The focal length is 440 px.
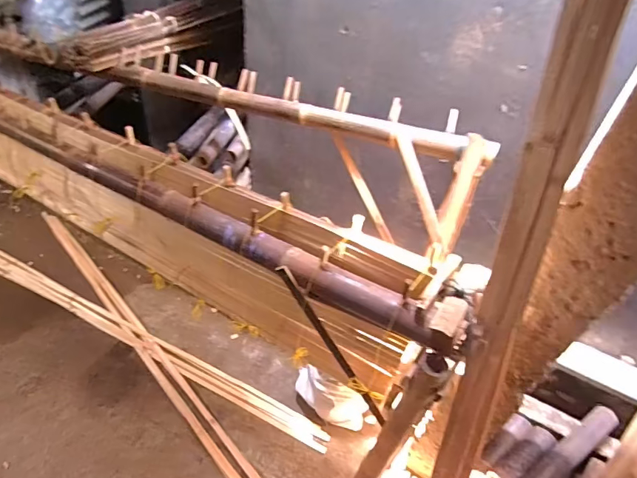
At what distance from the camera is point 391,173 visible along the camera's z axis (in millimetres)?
1822

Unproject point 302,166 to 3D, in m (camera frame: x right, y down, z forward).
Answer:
(-0.084, -0.297, 1.947)

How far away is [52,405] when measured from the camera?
1.506 metres

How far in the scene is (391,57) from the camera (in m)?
1.517

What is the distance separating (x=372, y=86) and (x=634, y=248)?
37.93 inches

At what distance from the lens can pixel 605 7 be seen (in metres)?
0.676

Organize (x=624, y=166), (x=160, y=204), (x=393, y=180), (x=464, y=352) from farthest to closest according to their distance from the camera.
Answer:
1. (x=393, y=180)
2. (x=160, y=204)
3. (x=464, y=352)
4. (x=624, y=166)

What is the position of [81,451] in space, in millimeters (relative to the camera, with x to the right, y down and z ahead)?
(-865, 774, 1406)

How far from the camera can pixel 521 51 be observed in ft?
4.490

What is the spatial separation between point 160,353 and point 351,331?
968mm

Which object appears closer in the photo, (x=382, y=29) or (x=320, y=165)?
(x=382, y=29)

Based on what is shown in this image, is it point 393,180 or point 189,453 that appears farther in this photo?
point 393,180

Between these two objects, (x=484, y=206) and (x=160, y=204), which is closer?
(x=160, y=204)

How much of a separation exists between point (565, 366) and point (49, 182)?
205.8 cm

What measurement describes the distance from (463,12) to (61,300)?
6.425 ft

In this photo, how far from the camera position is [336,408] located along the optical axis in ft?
4.860

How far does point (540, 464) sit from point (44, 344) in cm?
189.0

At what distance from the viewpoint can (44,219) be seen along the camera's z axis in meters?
2.439

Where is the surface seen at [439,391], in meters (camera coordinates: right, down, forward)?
(0.224, 0.297, 0.855)

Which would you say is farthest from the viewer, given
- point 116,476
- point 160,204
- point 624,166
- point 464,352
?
point 116,476

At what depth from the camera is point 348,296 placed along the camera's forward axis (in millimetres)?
908

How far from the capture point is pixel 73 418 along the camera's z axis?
1489mm

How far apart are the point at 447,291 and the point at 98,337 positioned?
1.513 meters
